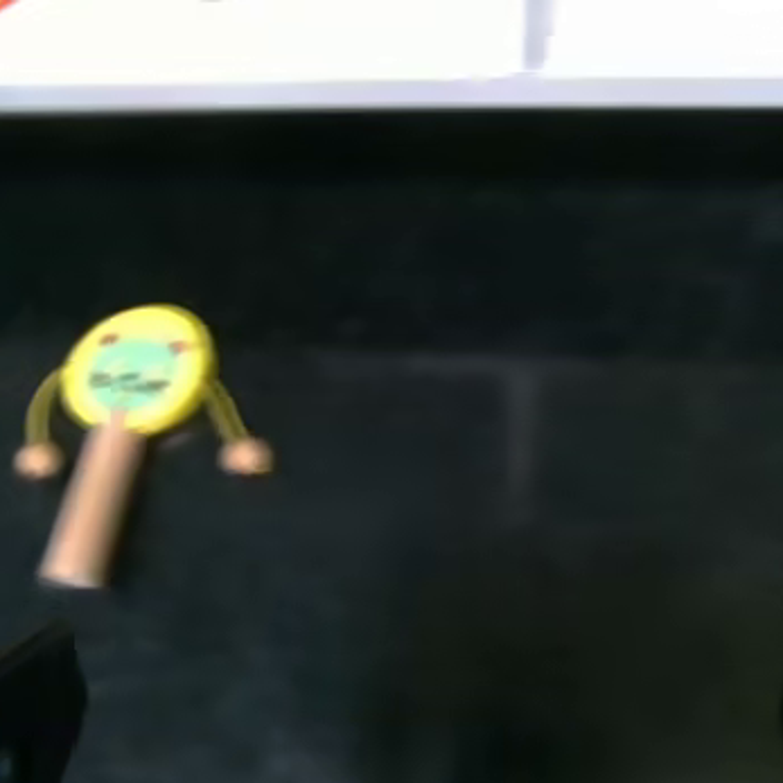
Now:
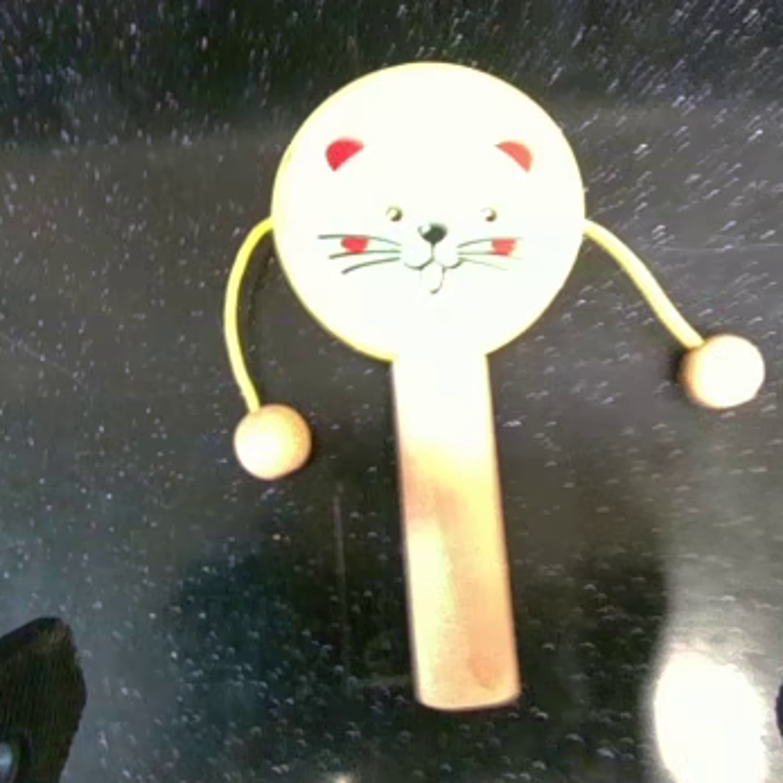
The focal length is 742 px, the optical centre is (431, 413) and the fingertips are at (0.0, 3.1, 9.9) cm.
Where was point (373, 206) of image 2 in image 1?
[109, 361]
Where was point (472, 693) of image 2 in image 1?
[66, 576]
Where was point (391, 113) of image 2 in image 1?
[137, 324]
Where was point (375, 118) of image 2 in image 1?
[129, 325]
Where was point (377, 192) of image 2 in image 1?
[117, 357]
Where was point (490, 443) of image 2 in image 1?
[122, 471]
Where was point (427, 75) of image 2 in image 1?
[163, 309]
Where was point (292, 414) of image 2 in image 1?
[57, 448]
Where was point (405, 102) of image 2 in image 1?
[145, 320]
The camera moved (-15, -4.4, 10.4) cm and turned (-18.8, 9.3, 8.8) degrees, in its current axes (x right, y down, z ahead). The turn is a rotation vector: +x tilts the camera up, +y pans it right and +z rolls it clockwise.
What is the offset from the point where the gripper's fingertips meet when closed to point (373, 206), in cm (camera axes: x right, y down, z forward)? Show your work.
Same point in image 1: (109, 361)
Lens distortion: small
Without the rotation = (109, 361) rotated by (18.8, -9.3, -8.8) degrees = (-104, 155)
Shift in x = -104 - 373 = -477 px
Pixels from centre = -104 - 431 = -535 px
Depth = (focal length * move right - pixels from centre * move ahead) / shift = (742 * (-15) - (-535) * 10.4) / (-477) = (-11130 - (-5564)) / (-477) = -5566 / (-477) = 11.7 cm
Right of the camera = (x - centre x) * depth / focal length = (373 - 431) * 11.7 / 742 = -0.9 cm
Down from the camera = (y - centre y) * depth / focal length = (206 - 413) * 11.7 / 742 = -3.3 cm
From the fingertips = (right, down, depth) - fingertips = (-0.9, -3.3, 11.7) - (0.0, 3.1, 9.9) = (-0.9, -6.4, 1.8) cm
Between the fingers? no
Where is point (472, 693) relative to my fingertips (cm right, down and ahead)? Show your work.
Same point in image 1: (66, 576)
Lens distortion: small
Without the rotation = (66, 576) rotated by (18.8, -9.3, -8.8) degrees = (-70, 401)
Shift in x = -70 - 472 = -542 px
Pixels from centre = -70 - 431 = -501 px
Depth = (focal length * move right - pixels from centre * move ahead) / shift = (742 * (-15) - (-501) * 10.4) / (-542) = (-11130 - (-5210.4)) / (-542) = -5919.6 / (-542) = 10.9 cm
Right of the camera = (x - centre x) * depth / focal length = (472 - 431) * 10.9 / 742 = 0.6 cm
Down from the camera = (y - centre y) * depth / focal length = (693 - 413) * 10.9 / 742 = 4.1 cm
From the fingertips = (right, down, depth) - fingertips = (0.6, 4.1, 10.9) - (0.0, 3.1, 9.9) = (0.6, 1.0, 1.0) cm
Between the fingers? maybe
